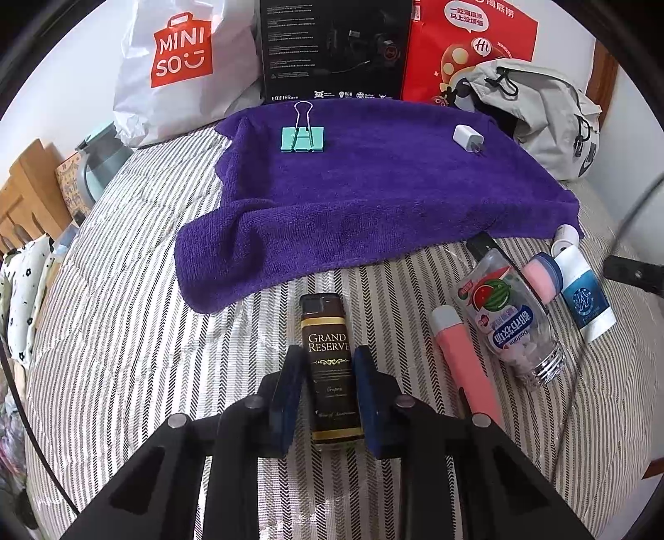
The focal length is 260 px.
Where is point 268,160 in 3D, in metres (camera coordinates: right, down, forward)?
(-0.056, -0.119, 0.212)

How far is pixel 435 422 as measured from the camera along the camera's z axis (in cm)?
6.5

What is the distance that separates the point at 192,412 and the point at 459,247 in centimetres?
20.2

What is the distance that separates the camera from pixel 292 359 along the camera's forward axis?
108 mm

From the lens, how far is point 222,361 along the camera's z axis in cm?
12.5

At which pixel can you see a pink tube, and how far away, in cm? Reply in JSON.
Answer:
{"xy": [461, 362], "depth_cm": 11.3}

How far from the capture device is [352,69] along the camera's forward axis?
0.27m

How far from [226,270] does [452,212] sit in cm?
13.9

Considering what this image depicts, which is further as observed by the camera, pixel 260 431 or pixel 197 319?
pixel 197 319

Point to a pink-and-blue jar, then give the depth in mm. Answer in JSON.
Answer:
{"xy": [542, 276], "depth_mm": 135}

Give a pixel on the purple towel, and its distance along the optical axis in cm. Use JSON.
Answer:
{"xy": [374, 187], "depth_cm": 19.4}

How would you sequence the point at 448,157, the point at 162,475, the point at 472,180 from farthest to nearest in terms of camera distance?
the point at 448,157 → the point at 472,180 → the point at 162,475

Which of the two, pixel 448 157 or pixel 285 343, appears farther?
pixel 448 157

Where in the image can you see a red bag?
[469, 42]

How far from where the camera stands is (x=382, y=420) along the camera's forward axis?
0.233 ft

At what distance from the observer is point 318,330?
0.12 meters

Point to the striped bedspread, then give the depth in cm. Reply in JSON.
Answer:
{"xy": [125, 332], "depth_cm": 13.1}

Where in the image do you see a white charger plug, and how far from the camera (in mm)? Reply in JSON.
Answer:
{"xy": [467, 137], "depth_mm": 233}

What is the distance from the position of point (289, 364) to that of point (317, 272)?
0.217ft

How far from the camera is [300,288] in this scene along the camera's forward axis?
0.15 metres

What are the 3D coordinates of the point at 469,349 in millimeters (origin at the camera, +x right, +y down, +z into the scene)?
(74, 32, 116)

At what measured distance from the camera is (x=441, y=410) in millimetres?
110

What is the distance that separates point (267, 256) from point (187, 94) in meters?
0.29
